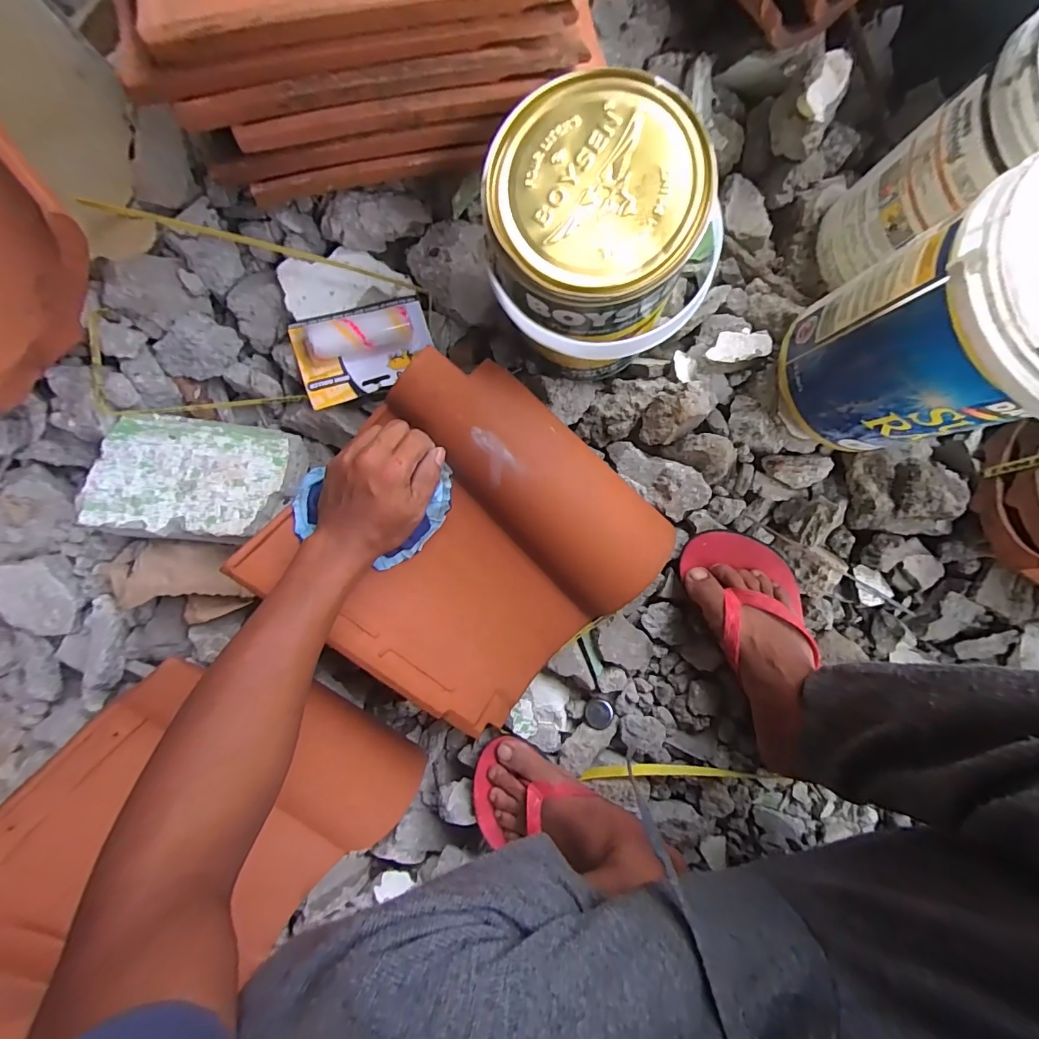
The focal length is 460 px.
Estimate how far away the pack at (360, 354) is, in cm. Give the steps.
Edge pixels: (298, 369), (429, 331)
Actual size ~ 14.5 cm
Size in pixels = sqrt((429 - 298)**2 + (369 - 331)**2) = 136 px
Distance from the camera = focal length * actual size / size in pixels = 460 * 14.5 / 136 = 49.0 cm
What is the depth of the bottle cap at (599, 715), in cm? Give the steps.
Edge pixels: (598, 696), (598, 731)
Actual size ~ 4.2 cm
Size in pixels = 731 - 696 = 35 px
Distance from the camera = focal length * actual size / size in pixels = 460 * 4.2 / 35 = 55.2 cm
